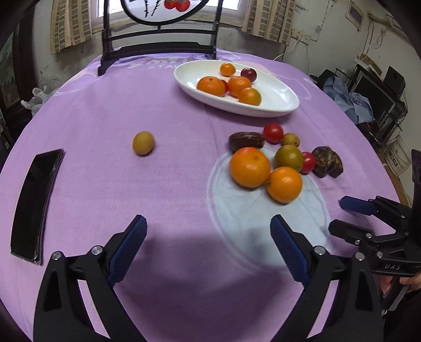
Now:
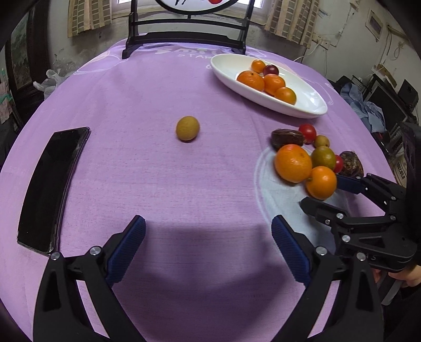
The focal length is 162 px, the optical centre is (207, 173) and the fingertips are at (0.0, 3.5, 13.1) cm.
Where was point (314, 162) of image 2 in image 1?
[277, 163]
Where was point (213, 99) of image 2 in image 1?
[175, 110]
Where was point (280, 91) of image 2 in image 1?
[243, 92]
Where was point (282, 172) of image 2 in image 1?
[237, 178]
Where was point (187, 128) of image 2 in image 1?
[140, 143]
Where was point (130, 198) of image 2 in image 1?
[93, 212]
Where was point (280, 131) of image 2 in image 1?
[236, 135]
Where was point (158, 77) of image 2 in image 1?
[125, 93]
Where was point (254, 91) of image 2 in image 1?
[212, 97]
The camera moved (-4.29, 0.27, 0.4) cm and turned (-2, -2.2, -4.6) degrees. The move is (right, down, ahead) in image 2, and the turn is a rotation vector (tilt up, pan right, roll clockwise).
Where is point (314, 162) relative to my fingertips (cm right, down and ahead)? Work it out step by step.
Match in image 1: (277, 163)
Lens distortion: too large to triangulate
Estimated depth ≈ 16.8 cm
Right of the camera ≈ 13.1 cm
Down from the camera ≈ -1.3 cm
From the fingertips = (right, down, depth) - fingertips = (13.1, -1.3, 16.8) - (0.0, 3.5, 13.1) = (13.1, -4.8, 3.7) cm
If I closed now, would that point be between the fingertips? no
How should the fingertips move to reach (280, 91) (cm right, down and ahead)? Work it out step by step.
Match in image 1: (243, 92)
Lens distortion: too large to triangulate
Estimated depth ≈ 21.8 cm
Right of the camera ≈ 11.7 cm
Down from the camera ≈ -13.2 cm
From the fingertips = (right, down, depth) - fingertips = (11.7, -13.2, 21.8) - (0.0, 3.5, 13.1) = (11.7, -16.7, 8.7) cm
If I closed now, would that point be between the fingertips? no
